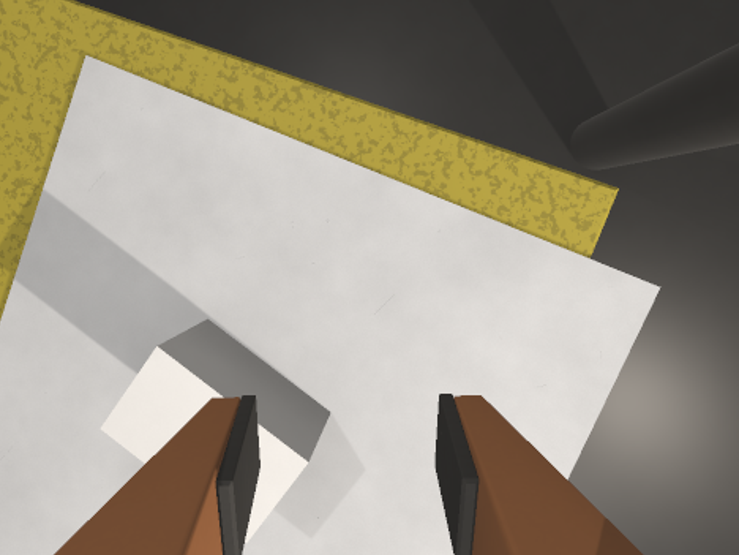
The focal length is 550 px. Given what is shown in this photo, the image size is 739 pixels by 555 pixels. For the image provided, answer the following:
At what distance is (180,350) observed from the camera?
0.269 m

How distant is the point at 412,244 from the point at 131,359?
0.589 feet

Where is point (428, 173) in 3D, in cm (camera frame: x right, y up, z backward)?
(3.2, 5.7, -29.8)

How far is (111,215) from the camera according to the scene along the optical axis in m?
0.316

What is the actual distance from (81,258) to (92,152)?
62 mm

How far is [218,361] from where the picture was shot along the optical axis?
284 millimetres

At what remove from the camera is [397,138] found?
29.7cm

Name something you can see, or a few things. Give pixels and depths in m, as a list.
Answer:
- block (204, 377): 0.262 m

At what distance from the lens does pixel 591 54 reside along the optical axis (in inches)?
37.11

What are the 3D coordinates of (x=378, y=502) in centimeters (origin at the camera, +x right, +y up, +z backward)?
(0.5, -12.8, -32.3)

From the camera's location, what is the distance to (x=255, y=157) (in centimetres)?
30.3

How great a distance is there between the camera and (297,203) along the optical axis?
0.304 meters

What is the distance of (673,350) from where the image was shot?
39.26 inches
